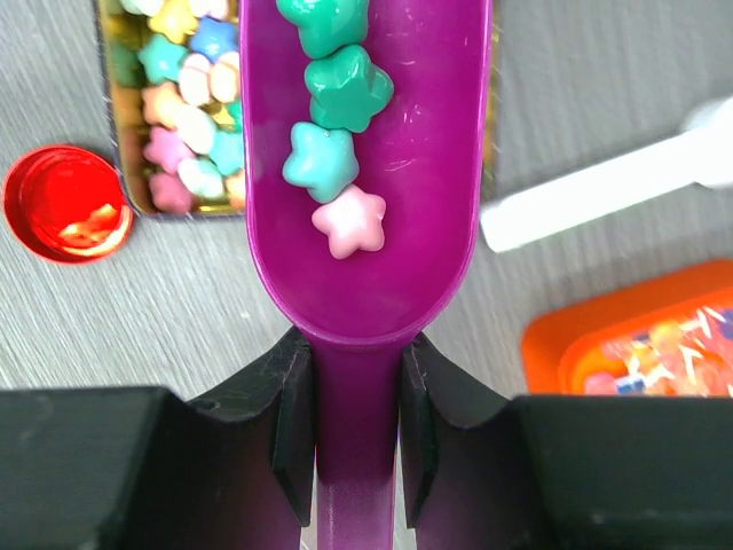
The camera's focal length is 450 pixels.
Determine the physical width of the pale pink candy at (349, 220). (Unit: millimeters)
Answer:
approximately 19mm
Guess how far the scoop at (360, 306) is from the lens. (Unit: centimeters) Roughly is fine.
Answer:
approximately 12cm
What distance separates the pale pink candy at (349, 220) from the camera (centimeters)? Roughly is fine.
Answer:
approximately 13cm
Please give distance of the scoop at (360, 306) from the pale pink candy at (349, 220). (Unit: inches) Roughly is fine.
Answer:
approximately 1in
